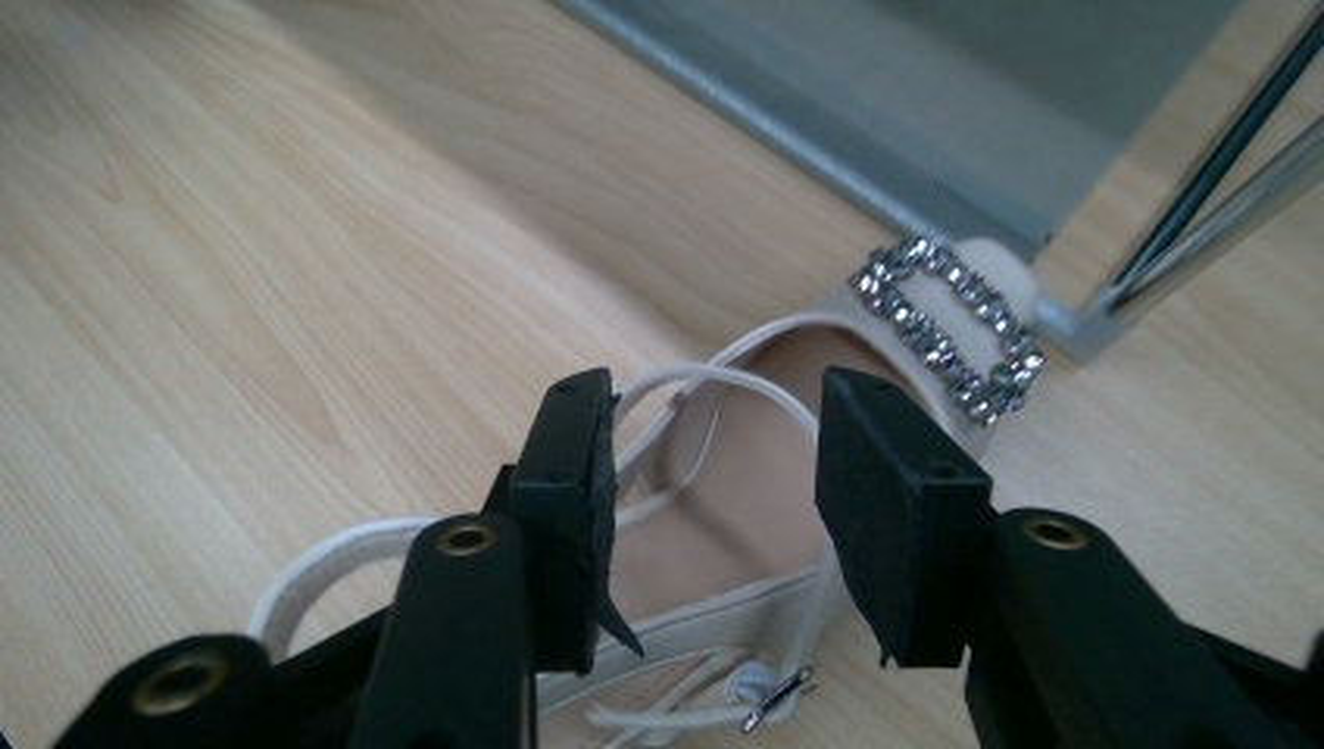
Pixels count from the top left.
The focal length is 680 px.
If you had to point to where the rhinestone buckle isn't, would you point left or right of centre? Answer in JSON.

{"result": "left"}

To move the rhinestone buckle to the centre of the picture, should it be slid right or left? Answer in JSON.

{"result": "left"}

